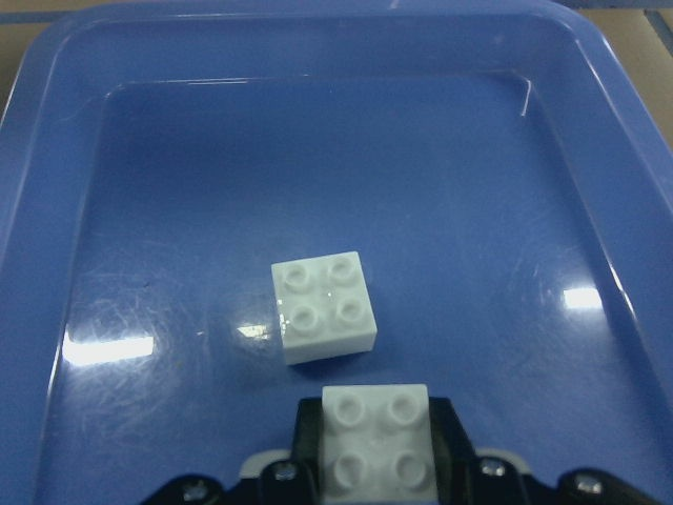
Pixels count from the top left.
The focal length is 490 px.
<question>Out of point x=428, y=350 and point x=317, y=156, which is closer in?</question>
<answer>point x=428, y=350</answer>
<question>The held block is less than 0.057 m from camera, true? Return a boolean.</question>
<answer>False</answer>
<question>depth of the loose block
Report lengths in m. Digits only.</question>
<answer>0.165</answer>
